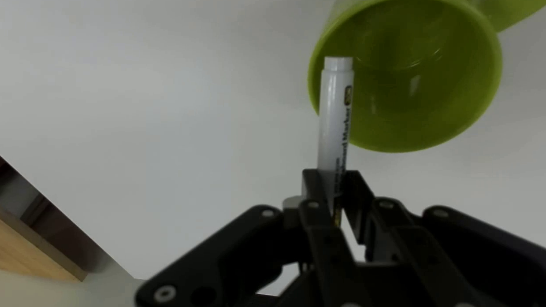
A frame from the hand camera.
Depth of the spot at pixel column 87, row 74 from the viewer? Around 13.4 inches
Is there a marker in view? Yes or no? Yes
